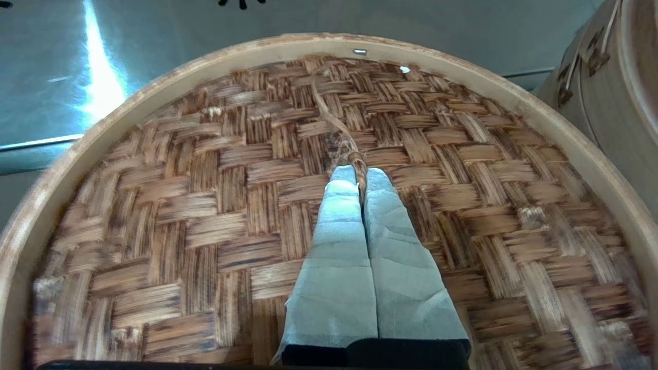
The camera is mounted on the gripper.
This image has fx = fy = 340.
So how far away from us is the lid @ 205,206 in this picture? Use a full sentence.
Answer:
The range from the camera to the lid @ 205,206 is 0.152 m.
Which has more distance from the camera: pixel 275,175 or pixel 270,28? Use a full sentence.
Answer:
When pixel 270,28 and pixel 275,175 are compared by camera distance, the farther is pixel 270,28.
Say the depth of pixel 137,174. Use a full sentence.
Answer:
Relative to the camera, pixel 137,174 sits at a depth of 0.163 m.
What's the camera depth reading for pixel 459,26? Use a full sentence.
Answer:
The distance from the camera to pixel 459,26 is 0.433 m.
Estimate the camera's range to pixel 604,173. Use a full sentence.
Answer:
The depth at pixel 604,173 is 0.159 m.
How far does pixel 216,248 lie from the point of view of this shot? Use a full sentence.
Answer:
The range from the camera to pixel 216,248 is 0.139 m.
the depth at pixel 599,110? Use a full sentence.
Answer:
Measured from the camera, pixel 599,110 is 0.209 m away.
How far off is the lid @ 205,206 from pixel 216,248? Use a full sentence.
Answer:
The direct distance between pixel 216,248 and the lid @ 205,206 works out to 0.023 m.
